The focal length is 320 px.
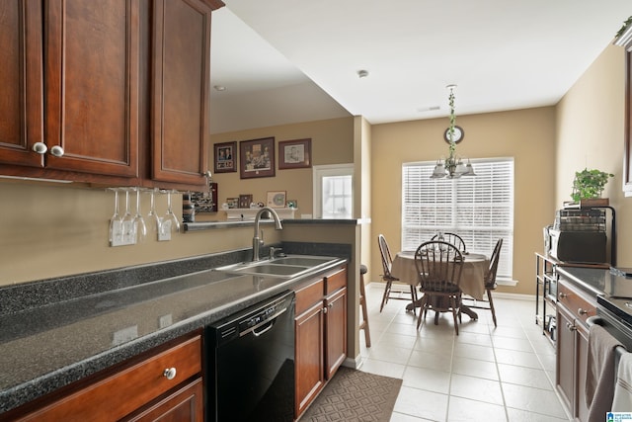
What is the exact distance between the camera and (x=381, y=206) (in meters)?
5.52

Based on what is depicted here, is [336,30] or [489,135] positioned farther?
[489,135]

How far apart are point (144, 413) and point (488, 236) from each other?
5.10m

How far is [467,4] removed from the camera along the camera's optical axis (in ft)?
7.80

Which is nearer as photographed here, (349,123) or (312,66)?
(312,66)

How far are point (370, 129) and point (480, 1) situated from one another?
3250 millimetres

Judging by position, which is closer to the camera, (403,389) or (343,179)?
(403,389)

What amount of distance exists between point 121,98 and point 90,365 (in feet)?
3.20

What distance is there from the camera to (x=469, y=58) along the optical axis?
3.24 metres

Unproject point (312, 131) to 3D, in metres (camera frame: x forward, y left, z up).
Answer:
(5.34, 0.06, 1.30)

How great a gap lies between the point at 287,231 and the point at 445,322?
7.69 ft

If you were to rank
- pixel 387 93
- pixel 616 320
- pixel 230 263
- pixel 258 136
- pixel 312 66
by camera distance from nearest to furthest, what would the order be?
1. pixel 616 320
2. pixel 230 263
3. pixel 312 66
4. pixel 387 93
5. pixel 258 136

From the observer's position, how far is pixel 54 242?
132 cm

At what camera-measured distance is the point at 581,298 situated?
1669 mm

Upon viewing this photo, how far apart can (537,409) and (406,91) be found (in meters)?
3.45

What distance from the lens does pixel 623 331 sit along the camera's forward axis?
3.90ft

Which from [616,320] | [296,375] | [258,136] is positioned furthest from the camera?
[258,136]

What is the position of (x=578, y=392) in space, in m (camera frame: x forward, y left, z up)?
(1.75, -1.42, -0.98)

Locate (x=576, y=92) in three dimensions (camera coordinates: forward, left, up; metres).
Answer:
(3.77, -3.03, 1.38)

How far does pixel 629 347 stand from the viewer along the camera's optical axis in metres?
1.14

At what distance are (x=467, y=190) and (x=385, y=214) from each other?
133 centimetres

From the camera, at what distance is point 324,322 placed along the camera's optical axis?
7.22ft

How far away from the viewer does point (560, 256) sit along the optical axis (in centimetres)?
287
